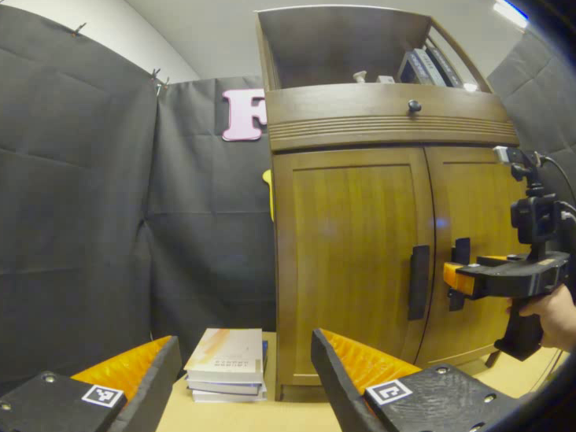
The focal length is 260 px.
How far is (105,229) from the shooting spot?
2.787 ft

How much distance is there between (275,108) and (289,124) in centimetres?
5.0

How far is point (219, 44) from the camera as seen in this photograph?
1908mm

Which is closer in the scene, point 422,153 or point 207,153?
point 422,153

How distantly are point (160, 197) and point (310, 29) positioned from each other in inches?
43.20

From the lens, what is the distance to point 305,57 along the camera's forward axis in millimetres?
850

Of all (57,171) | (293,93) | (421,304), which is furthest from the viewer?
(57,171)

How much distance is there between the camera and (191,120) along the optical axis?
1253mm

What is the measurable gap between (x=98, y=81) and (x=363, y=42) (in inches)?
49.47

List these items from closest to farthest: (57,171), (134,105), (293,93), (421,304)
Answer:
(421,304) < (293,93) < (57,171) < (134,105)

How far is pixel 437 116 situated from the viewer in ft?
1.450

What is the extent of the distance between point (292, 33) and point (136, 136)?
961mm

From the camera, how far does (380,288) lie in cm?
42.2

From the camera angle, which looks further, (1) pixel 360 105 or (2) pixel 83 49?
(2) pixel 83 49

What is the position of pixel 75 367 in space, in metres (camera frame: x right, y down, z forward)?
(-0.778, 0.690, 0.534)

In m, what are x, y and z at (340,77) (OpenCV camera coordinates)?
(0.260, -0.679, 0.939)

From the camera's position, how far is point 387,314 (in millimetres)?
416

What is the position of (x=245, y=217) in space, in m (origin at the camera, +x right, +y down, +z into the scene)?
(-0.202, 0.009, 1.180)

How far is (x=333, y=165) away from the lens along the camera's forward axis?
0.442 m

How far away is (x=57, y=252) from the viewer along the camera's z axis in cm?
61.7

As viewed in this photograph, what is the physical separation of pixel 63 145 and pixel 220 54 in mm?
2127

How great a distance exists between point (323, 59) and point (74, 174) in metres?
1.160
